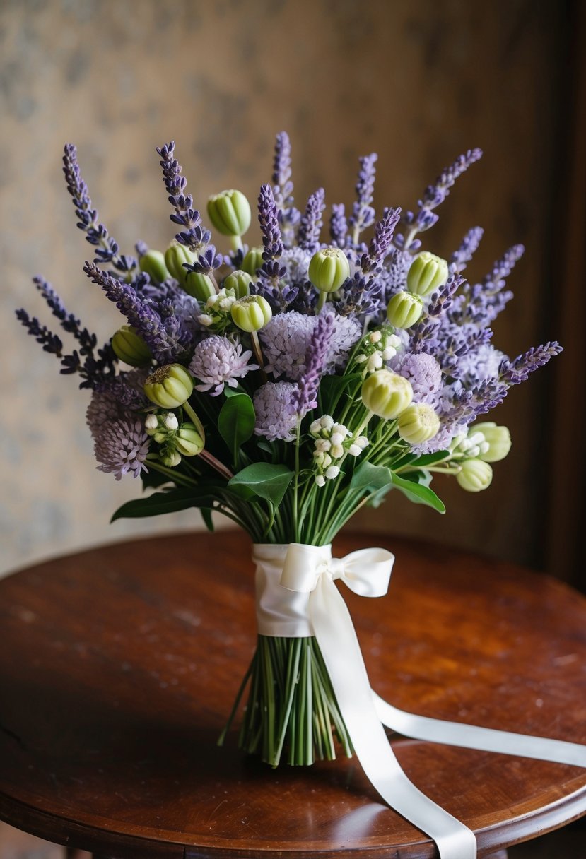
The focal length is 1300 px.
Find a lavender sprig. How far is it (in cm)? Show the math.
Location: (92, 215)
Opposite edges: (66, 143), (118, 270)
Span in pixels = sqrt((118 - 66)^2 + (270 - 143)^2) = 137 px
Real span: about 9.0 cm
Distance = focal length * real span / span in pixels = 1300 * 9.0 / 137 = 85.4 cm
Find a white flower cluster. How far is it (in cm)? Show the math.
Location: (333, 446)
Opposite edges: (323, 485), (338, 424)
Span in pixels = sqrt((338 - 323)^2 + (485 - 424)^2) = 63 px
Real span: about 4.0 cm
Distance = focal length * real span / span in pixels = 1300 * 4.0 / 63 = 82.5 cm
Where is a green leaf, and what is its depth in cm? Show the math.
Location: (164, 504)
Opposite edges: (112, 514), (212, 495)
Span in pixels = sqrt((212 - 112)^2 + (514 - 495)^2) = 102 px
Real span: about 7.0 cm
Distance = focal length * real span / span in pixels = 1300 * 7.0 / 102 = 89.2 cm
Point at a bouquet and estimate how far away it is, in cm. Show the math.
Location: (292, 390)
Opposite edges: (279, 136), (305, 763)
Span in pixels = sqrt((305 - 279)^2 + (763 - 136)^2) = 628 px
Real span: about 41.3 cm
Distance = focal length * real span / span in pixels = 1300 * 41.3 / 628 = 85.5 cm
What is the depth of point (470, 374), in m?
0.872
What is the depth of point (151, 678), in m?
1.053
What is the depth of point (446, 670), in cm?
107.9
